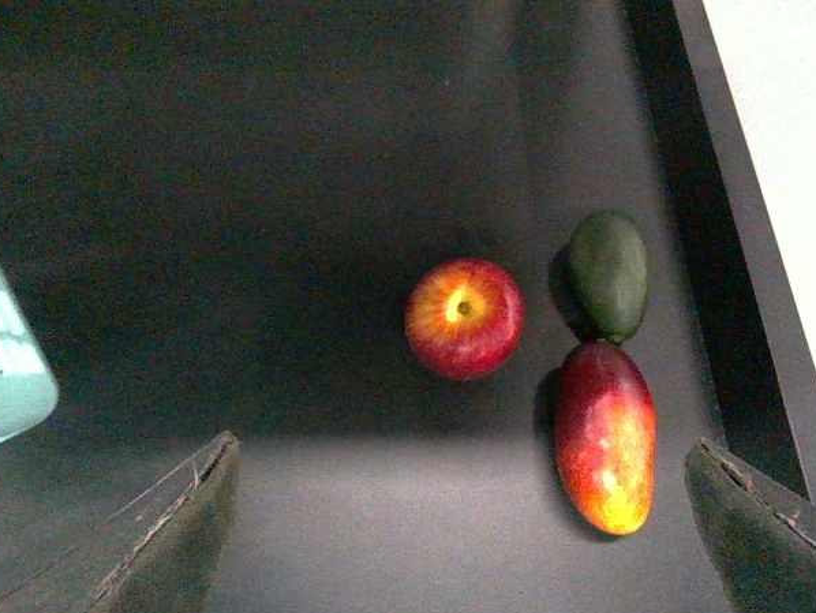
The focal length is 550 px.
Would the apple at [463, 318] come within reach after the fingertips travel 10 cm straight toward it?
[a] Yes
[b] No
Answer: b
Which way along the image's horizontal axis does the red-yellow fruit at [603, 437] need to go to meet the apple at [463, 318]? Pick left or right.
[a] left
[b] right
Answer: a
